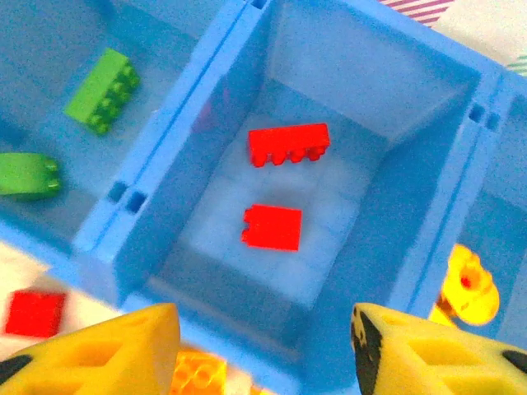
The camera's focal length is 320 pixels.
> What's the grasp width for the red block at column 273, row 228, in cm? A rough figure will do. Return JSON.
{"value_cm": 4}
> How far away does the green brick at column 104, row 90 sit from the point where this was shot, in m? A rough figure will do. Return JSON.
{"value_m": 0.25}
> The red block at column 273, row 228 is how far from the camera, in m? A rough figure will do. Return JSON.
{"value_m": 0.24}
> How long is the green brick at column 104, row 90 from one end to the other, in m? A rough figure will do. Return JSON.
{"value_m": 0.06}
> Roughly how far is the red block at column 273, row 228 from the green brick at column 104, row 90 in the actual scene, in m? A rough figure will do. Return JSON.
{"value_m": 0.17}
